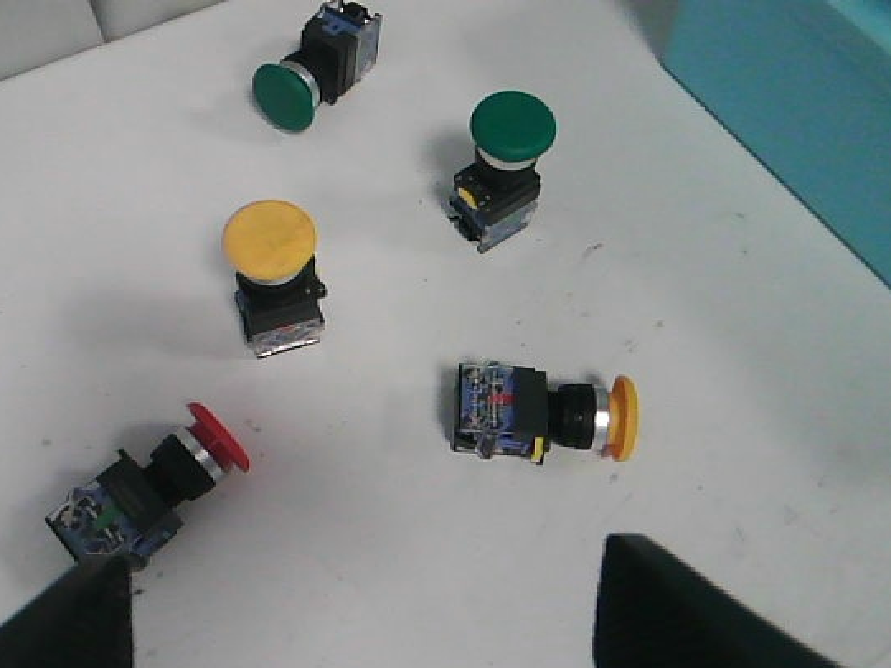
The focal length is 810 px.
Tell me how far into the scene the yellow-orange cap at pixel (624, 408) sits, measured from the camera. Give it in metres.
0.344 metres

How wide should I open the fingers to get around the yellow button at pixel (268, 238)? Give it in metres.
0.037 metres

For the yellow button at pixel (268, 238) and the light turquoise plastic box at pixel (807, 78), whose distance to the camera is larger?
the light turquoise plastic box

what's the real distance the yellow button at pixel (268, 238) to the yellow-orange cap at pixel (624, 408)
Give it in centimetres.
16.5 centimetres

